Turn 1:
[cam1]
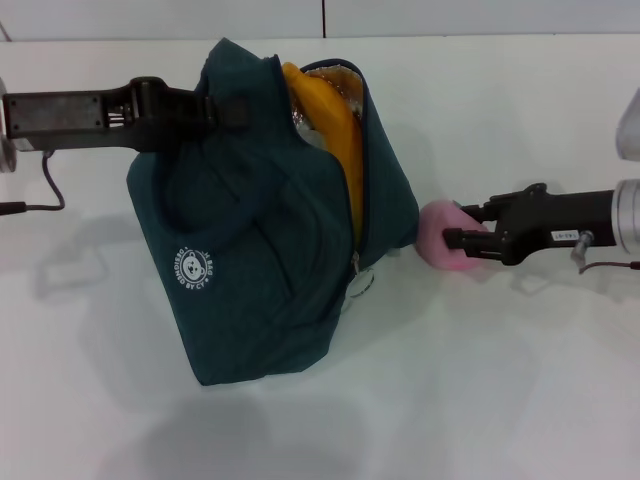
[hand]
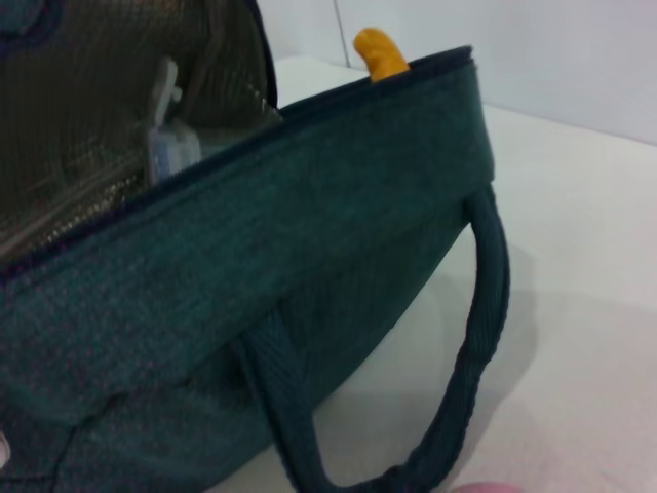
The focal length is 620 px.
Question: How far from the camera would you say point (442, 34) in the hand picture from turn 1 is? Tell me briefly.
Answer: Around 51 cm.

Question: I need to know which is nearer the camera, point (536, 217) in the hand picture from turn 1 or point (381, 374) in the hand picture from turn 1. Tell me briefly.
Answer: point (381, 374) in the hand picture from turn 1

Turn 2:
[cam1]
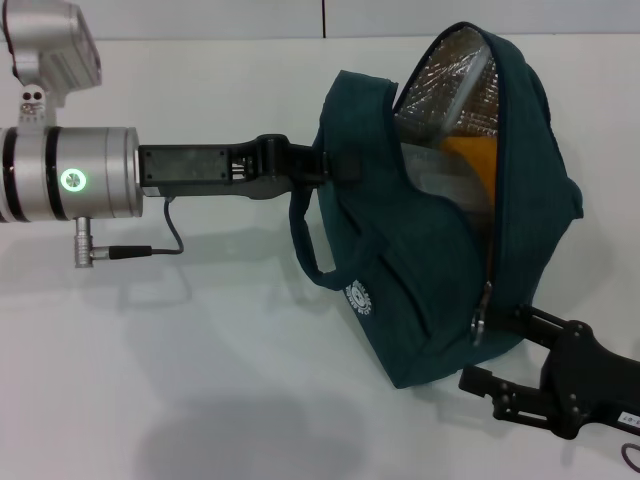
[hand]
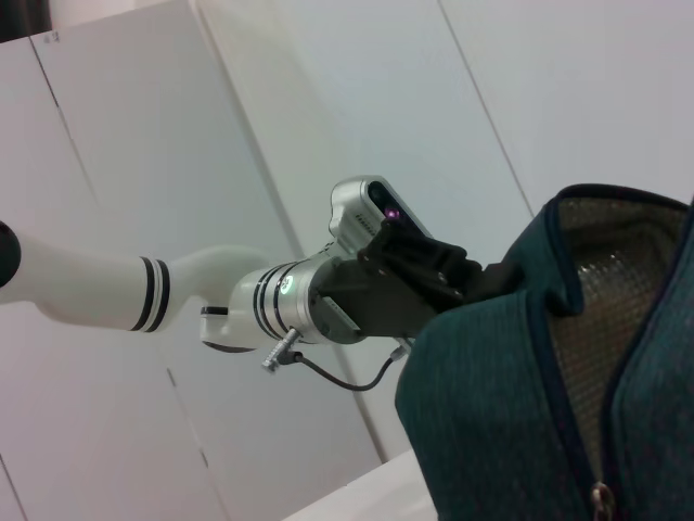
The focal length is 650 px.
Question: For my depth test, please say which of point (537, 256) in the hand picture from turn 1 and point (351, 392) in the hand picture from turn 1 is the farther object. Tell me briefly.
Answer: point (537, 256) in the hand picture from turn 1

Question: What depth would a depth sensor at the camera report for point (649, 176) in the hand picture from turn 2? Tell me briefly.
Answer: 62 cm from the camera.

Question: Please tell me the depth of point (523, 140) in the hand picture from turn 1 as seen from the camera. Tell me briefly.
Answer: Around 47 cm.

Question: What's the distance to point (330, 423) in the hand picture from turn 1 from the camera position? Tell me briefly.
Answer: 30 cm from the camera.

